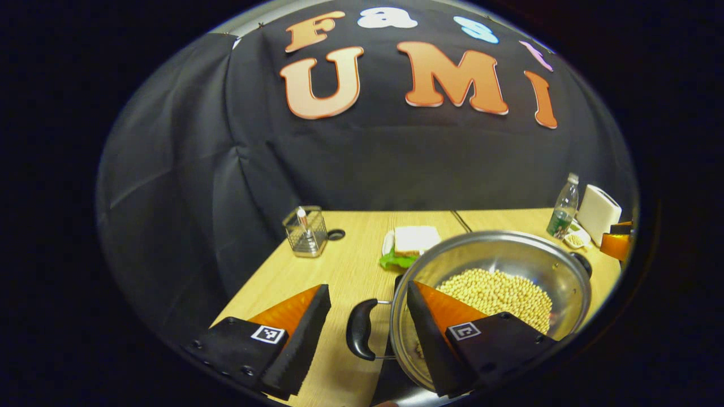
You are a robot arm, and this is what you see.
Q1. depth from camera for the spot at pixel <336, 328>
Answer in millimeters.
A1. 238

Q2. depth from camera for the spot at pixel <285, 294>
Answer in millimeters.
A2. 316

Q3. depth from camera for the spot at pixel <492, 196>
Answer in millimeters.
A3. 527

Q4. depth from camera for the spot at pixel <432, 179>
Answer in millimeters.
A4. 553

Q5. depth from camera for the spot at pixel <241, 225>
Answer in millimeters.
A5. 567

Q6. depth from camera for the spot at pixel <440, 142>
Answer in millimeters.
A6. 477

